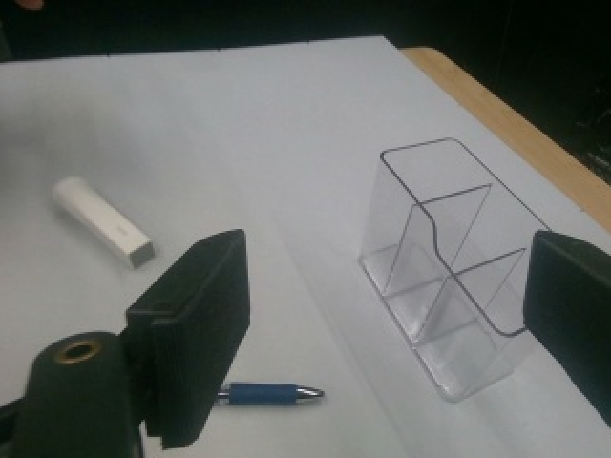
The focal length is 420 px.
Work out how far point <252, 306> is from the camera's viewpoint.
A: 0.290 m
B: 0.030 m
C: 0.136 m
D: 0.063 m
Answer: A
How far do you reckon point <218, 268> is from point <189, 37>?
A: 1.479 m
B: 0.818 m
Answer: B
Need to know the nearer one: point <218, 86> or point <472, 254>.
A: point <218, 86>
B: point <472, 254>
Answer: B
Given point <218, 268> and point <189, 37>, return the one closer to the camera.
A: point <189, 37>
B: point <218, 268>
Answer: B
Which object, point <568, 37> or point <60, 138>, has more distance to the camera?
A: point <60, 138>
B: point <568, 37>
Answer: B
